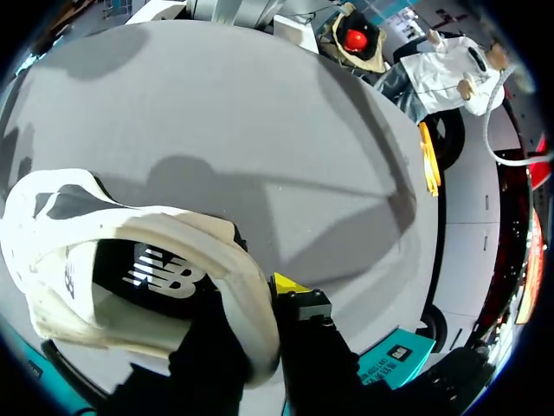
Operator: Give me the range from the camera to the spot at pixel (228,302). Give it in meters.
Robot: 0.071 m.
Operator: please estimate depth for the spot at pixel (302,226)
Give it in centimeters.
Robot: 21.4 cm.
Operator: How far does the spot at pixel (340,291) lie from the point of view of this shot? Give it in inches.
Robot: 9.4 in.
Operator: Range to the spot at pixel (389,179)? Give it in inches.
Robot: 11.9 in.
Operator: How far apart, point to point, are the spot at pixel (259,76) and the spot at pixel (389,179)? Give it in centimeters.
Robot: 29.3 cm.
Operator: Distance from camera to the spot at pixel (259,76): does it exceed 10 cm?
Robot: Yes.
